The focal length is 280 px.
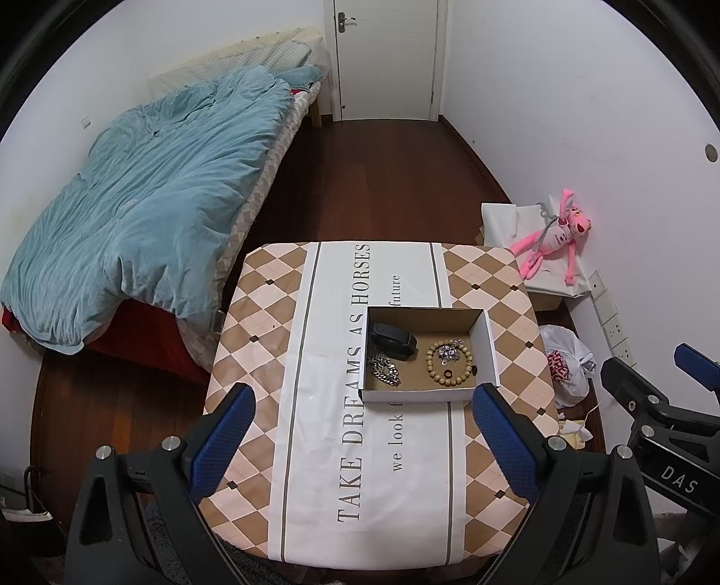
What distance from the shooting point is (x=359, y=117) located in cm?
199.8

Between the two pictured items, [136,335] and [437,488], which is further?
[136,335]

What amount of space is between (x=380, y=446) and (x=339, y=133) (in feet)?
7.137

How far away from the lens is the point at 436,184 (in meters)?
1.429

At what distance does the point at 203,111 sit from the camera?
1.062 m

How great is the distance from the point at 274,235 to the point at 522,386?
1.162 metres

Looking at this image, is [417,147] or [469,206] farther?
[417,147]

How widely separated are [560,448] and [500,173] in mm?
1602

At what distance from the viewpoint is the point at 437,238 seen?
1186 millimetres

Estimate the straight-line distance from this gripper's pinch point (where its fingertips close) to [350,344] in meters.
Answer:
0.298

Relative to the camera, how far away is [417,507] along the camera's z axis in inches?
11.39

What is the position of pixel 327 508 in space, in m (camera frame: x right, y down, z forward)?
(-0.045, 0.268, 0.292)

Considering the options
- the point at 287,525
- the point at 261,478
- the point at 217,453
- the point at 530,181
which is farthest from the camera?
the point at 530,181

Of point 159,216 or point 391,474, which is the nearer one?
point 391,474

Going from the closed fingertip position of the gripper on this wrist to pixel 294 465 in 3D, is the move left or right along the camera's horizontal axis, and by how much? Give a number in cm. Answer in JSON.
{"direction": "left", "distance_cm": 9.2}

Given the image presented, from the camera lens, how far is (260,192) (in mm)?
712

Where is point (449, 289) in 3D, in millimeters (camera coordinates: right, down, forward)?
(157, -30, 478)

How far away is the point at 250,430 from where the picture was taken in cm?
35.0

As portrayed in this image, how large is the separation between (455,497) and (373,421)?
0.533 feet

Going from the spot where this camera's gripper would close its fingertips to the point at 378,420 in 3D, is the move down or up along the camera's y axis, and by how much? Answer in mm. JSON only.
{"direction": "down", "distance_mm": 124}

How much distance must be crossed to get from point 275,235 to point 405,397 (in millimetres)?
1081

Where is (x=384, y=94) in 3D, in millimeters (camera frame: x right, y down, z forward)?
(191, -1766, 1801)

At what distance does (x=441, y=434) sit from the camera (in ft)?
1.133

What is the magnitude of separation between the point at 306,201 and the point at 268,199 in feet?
0.744

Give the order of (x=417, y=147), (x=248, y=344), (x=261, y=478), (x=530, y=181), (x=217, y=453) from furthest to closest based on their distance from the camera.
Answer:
(x=417, y=147) → (x=530, y=181) → (x=248, y=344) → (x=261, y=478) → (x=217, y=453)

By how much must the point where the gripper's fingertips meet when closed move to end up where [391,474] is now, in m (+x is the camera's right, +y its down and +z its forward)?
(0.040, 0.190, 0.188)

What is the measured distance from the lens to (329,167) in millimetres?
1549
